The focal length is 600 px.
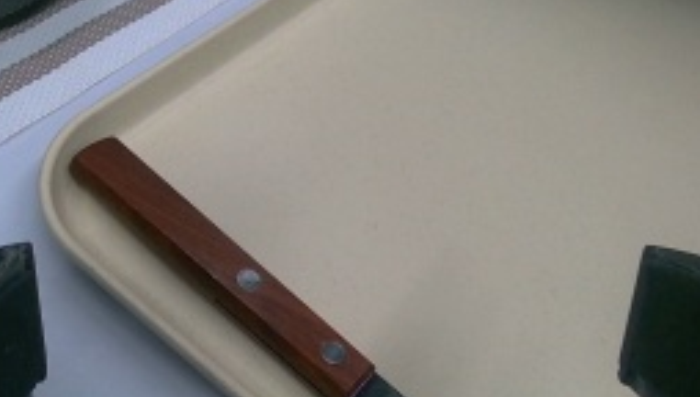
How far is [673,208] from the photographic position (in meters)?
0.214

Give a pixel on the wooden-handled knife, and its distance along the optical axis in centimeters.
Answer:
[246,290], 14.6 centimeters

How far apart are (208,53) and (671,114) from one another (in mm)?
177

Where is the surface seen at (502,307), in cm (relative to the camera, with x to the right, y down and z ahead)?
(4.2, 3.1, 17.3)

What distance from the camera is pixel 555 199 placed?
0.669 ft

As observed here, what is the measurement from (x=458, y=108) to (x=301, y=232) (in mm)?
83

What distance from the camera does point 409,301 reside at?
167mm

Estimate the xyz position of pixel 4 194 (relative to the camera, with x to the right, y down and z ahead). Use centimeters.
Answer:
(-9.9, -0.1, 16.0)

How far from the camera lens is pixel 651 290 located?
0.284 feet

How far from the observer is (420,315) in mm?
165

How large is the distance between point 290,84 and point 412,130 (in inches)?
1.76

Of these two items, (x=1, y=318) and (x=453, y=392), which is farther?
(x=453, y=392)

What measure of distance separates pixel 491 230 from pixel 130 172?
4.29 inches

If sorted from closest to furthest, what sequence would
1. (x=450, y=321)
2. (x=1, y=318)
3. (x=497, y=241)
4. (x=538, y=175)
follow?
(x=1, y=318) → (x=450, y=321) → (x=497, y=241) → (x=538, y=175)

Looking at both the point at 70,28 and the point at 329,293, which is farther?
the point at 70,28

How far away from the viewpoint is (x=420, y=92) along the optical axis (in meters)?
0.222

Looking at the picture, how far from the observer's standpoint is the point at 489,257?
0.601 ft

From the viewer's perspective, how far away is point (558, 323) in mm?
174
